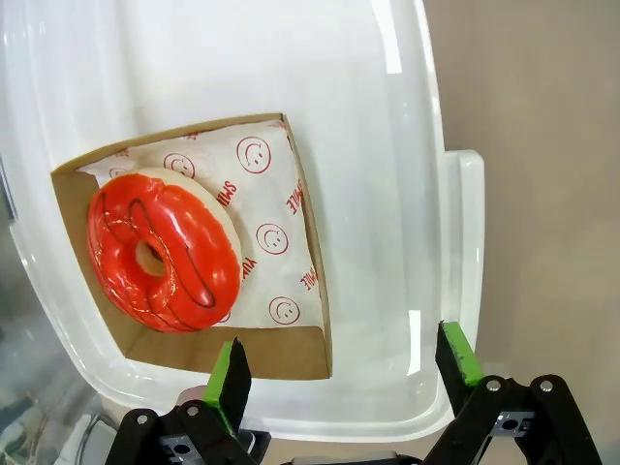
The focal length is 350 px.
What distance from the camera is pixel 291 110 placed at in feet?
0.497

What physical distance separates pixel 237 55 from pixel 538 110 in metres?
0.150

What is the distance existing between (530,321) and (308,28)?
210 mm

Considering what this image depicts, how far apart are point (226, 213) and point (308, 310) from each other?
0.069 meters

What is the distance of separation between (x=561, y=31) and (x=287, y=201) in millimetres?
175

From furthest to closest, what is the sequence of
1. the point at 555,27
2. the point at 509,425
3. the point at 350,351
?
the point at 350,351
the point at 555,27
the point at 509,425

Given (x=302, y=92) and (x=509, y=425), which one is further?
(x=302, y=92)

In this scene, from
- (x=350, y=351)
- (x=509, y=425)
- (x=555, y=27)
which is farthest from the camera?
(x=350, y=351)

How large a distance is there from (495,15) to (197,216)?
0.175m

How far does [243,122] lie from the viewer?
0.481 feet

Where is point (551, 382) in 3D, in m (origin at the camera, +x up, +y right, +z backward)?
(-0.043, 0.075, -0.082)

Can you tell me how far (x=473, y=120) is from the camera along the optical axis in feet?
0.488

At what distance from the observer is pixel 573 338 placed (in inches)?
7.60

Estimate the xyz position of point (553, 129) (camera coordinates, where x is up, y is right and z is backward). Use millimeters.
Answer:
(58, 131, -145)

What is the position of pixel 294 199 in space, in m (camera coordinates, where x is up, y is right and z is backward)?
(0.019, -0.004, -0.164)

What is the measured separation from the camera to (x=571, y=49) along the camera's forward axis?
127 millimetres

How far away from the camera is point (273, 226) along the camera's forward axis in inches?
6.76

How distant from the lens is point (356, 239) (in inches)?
6.85

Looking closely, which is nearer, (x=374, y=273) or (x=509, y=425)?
(x=509, y=425)

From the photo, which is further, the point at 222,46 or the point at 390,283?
the point at 390,283

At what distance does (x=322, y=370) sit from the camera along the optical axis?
0.178 meters

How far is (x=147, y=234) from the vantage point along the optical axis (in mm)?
162

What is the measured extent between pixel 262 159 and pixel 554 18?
17.3 centimetres
